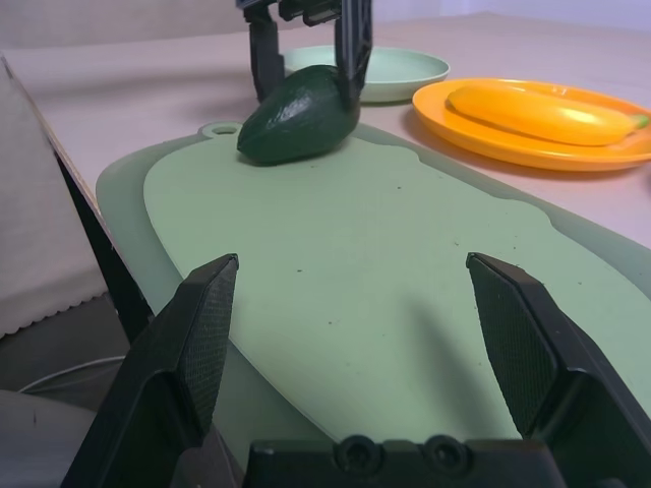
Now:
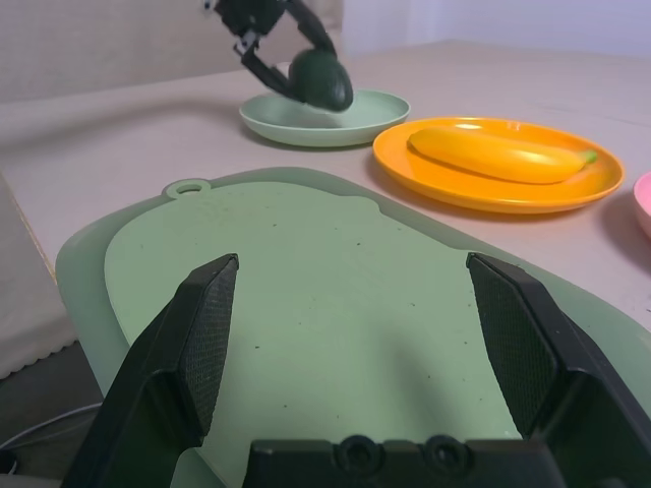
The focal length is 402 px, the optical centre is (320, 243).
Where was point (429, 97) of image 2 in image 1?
[467, 61]
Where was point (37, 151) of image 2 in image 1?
[70, 91]
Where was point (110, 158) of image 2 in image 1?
[144, 100]
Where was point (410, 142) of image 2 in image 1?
[449, 101]
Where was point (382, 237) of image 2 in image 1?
[423, 184]
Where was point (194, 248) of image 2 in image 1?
[233, 183]
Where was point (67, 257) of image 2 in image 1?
[106, 184]
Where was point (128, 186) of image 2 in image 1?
[163, 126]
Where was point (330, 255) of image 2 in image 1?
[370, 197]
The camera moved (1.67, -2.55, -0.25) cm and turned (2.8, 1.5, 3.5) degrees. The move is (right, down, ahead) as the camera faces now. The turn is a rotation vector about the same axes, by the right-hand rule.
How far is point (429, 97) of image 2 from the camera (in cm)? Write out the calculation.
Same point in image 1: (467, 61)
Lens distortion: small
Without the rotation = (467, 61) rotated by (-2.8, -1.5, -3.5) degrees = (442, 78)
Disparity in y = 78 − 97 = -19 px
Pixels from centre = 78 − 243 = -165 px
Depth = (focal length × move down − pixels from centre × move ahead) / disparity = (402 × (-2.55) − (-165) × (-0.25)) / (-19) = (-1025.1 − 41.25) / (-19) = -1066.35 / (-19) = 56.1 cm
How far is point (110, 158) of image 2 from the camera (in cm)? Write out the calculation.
Same point in image 1: (144, 100)
Lens distortion: small
Without the rotation = (144, 100) rotated by (-2.8, -1.5, -3.5) degrees = (126, 131)
Disparity in y = 131 − 158 = -27 px
Pixels from centre = 131 − 243 = -112 px
Depth = (focal length × move down − pixels from centre × move ahead) / disparity = (402 × (-2.55) − (-112) × (-0.25)) / (-27) = (-1025.1 − 28) / (-27) = -1053.1 / (-27) = 39.0 cm
